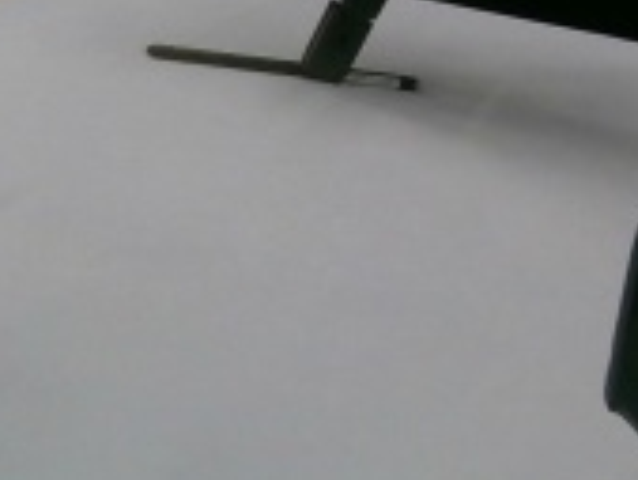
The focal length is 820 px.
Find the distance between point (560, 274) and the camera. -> Looking through the camera, point (560, 274) is about 330 mm away.
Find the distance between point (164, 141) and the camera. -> Looking through the camera, point (164, 141) is about 364 mm away.
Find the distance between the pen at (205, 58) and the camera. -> Looking through the camera, the pen at (205, 58) is about 462 mm away.
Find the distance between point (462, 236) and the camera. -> Looking through the camera, point (462, 236) is about 341 mm away.
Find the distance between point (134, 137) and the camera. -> Looking through the camera, point (134, 137) is about 361 mm away.
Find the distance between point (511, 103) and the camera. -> Looking through the camera, point (511, 103) is about 486 mm away.
